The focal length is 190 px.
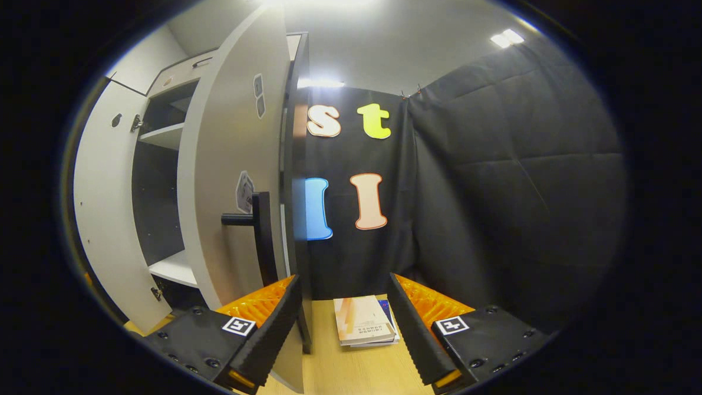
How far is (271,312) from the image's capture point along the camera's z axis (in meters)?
0.083

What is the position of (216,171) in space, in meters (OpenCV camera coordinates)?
(-0.087, -0.019, 0.098)

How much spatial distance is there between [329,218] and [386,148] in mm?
528

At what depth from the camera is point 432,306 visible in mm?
88

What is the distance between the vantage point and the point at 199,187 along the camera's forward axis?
0.078 meters

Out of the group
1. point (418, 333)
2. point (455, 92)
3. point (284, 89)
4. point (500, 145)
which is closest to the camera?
point (418, 333)

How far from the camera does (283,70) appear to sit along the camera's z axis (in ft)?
0.836

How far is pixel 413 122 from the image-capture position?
0.989 m

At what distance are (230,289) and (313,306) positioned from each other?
0.795 metres

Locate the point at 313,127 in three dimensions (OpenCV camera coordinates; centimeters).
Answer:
(-17.7, -38.4, 83.9)

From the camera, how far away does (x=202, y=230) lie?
79mm

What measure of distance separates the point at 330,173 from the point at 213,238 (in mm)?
779

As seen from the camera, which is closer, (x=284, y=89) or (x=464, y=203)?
(x=284, y=89)

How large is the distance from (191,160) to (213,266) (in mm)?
72

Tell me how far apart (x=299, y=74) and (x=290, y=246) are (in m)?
0.409

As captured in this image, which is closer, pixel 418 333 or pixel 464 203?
pixel 418 333

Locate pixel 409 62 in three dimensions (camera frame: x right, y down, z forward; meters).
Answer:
(0.444, -1.120, 0.991)

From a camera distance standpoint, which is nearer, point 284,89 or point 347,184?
point 284,89

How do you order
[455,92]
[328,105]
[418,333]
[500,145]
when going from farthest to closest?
[328,105]
[455,92]
[500,145]
[418,333]

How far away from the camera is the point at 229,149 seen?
0.376 feet

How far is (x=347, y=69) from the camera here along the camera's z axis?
102.1 centimetres

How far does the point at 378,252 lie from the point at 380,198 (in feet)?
1.021

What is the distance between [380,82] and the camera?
1079mm
